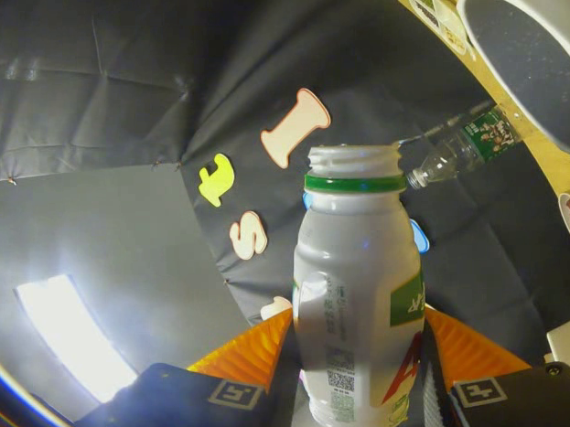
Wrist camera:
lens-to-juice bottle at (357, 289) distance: 9.1 cm
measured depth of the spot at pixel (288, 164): 104.2 cm
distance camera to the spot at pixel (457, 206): 66.0 cm
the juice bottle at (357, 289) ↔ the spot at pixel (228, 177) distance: 124.7 cm
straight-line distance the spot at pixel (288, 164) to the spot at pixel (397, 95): 46.1 cm
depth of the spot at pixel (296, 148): 100.8 cm
